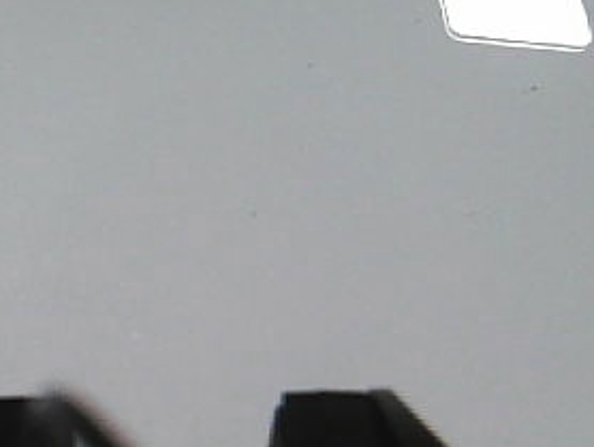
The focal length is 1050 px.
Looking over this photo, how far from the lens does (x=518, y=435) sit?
375 mm

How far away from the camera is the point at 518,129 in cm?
45.8

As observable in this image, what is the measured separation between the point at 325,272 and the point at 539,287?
81 mm

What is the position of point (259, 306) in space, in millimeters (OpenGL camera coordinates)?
(-13, -30, -378)

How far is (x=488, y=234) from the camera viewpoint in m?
0.421

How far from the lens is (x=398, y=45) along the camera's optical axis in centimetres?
47.1

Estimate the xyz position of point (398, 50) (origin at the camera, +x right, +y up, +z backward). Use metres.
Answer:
(0.044, 0.076, -0.469)

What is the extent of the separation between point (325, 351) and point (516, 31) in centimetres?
19.8

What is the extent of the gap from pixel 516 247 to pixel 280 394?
0.386 ft

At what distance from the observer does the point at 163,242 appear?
1.261 feet

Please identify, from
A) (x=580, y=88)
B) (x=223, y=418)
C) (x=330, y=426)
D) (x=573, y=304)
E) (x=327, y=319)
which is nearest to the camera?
(x=330, y=426)

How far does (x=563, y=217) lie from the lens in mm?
435

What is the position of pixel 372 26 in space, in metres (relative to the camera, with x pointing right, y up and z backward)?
(0.033, 0.087, -0.475)

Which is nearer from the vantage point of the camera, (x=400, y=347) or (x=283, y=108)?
(x=400, y=347)

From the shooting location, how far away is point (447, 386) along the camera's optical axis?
378 mm

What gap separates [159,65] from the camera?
17.06 inches

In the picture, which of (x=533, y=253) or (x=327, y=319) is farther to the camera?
(x=533, y=253)

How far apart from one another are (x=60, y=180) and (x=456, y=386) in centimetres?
16.0

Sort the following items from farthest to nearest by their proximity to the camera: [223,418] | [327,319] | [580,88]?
[580,88]
[327,319]
[223,418]

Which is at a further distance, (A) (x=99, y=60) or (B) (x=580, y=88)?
(B) (x=580, y=88)

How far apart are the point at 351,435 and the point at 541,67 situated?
0.403 meters

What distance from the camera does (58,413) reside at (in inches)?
13.31

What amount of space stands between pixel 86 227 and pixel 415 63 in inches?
6.70
